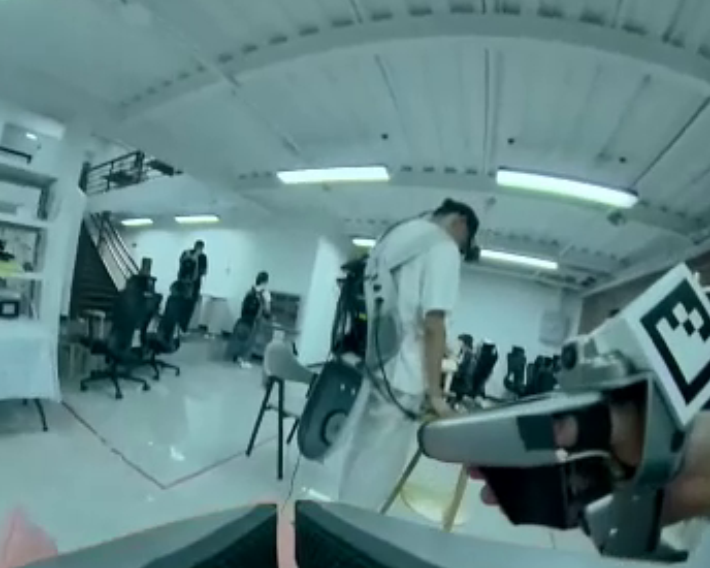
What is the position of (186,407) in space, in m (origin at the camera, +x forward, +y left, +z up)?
(2.301, 1.462, -1.058)

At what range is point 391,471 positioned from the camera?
1215mm

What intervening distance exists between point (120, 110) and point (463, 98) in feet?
10.22

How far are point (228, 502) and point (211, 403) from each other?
1527mm

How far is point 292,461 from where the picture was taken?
1882 mm

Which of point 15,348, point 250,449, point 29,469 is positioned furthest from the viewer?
point 250,449

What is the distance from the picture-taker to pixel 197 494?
1217 mm

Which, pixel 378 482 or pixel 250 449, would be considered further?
pixel 250 449

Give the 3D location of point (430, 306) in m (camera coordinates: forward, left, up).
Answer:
(1.121, -0.267, -0.075)

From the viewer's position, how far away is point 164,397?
237.7 centimetres

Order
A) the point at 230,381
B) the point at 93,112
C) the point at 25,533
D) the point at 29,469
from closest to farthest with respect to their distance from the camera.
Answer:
the point at 25,533 < the point at 29,469 < the point at 93,112 < the point at 230,381

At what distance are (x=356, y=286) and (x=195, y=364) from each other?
3.53 meters

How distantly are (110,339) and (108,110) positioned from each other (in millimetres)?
2307

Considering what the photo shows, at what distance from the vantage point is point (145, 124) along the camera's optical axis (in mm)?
2836

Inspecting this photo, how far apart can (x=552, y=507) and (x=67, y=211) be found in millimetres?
3416

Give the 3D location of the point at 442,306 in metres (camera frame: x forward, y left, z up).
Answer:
(1.119, -0.311, -0.074)

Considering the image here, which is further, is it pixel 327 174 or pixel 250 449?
pixel 327 174

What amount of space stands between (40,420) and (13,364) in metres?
0.57

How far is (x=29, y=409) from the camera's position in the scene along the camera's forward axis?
1.32m

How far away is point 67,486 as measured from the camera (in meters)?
0.87

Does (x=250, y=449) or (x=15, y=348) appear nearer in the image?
(x=15, y=348)

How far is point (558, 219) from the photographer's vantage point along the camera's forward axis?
4007mm

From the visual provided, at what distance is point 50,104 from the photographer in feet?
6.20
